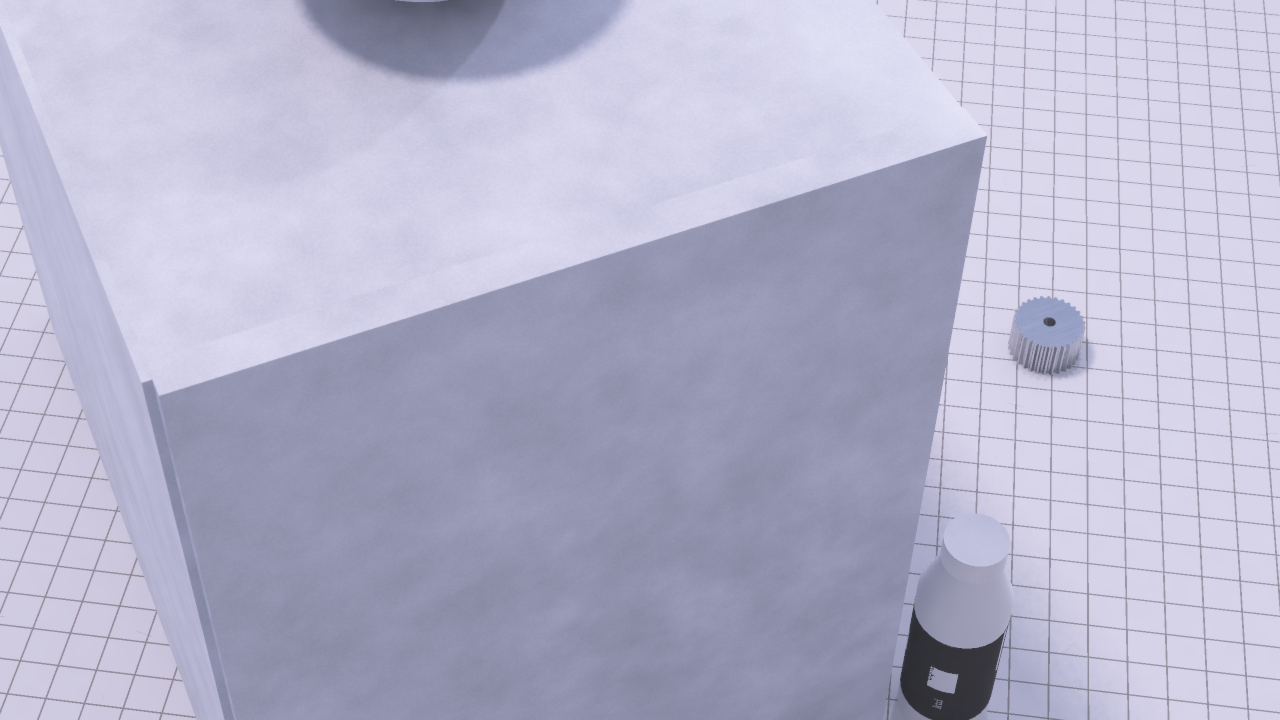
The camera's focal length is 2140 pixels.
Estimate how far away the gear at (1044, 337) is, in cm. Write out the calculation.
Physical size ≈ 4.6 cm
Endpoints: (1036, 373), (1055, 297)
Size in pixels = √((1055 - 1036)² + (373 - 297)²) = 78 px
Depth = focal length · physical size / size in pixels = 2140 · 4.6 / 78 = 126.2 cm
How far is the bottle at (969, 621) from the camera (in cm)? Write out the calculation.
Physical size ≈ 4.3 cm
Endpoints: (913, 611), (1006, 628)
Size in pixels = √((1006 - 913)² + (628 - 611)²) = 95 px
Depth = focal length · physical size / size in pixels = 2140 · 4.3 / 95 = 96.9 cm
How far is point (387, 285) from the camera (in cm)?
71.0
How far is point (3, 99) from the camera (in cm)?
94.1
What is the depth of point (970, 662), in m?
1.00
